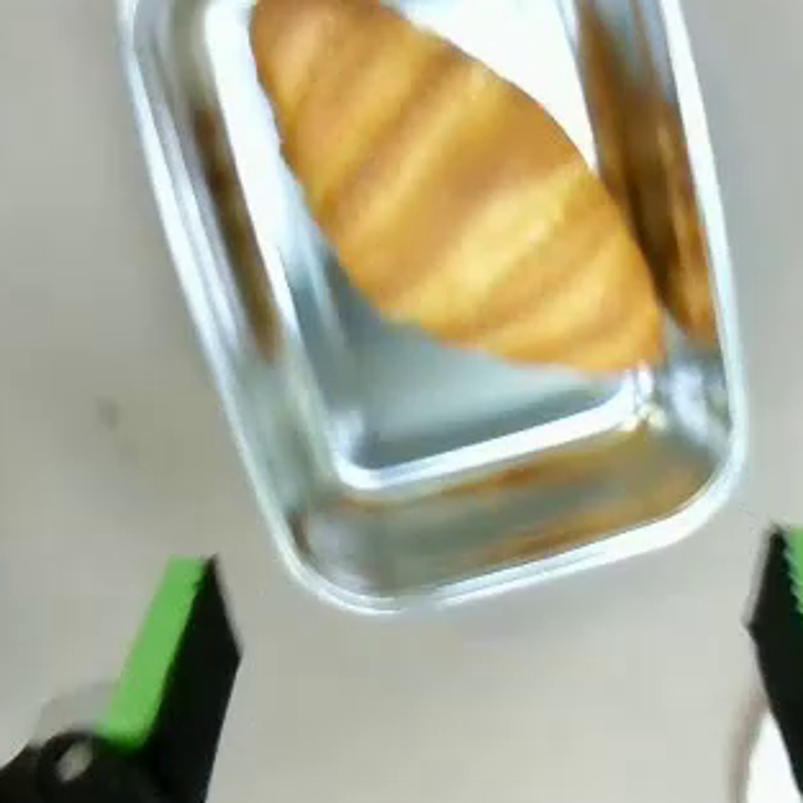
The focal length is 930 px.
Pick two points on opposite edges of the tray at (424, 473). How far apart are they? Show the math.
Actual size ~ 13.1 cm
Edges: (185, 284), (708, 154)
Apparent size = sqrt((708 - 185)**2 + (284 - 154)**2) = 539 px
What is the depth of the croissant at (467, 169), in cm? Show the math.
Actual size ~ 6.4 cm
Edges: (341, 261), (544, 114)
Apparent size = sqrt((544 - 341)**2 + (261 - 114)**2) = 251 px
Distance from the camera = focal length * actual size / apparent size = 930 * 6.4 / 251 = 23.7 cm
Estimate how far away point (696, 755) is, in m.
0.330
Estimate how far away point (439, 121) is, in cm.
22.5
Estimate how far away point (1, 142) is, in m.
0.256
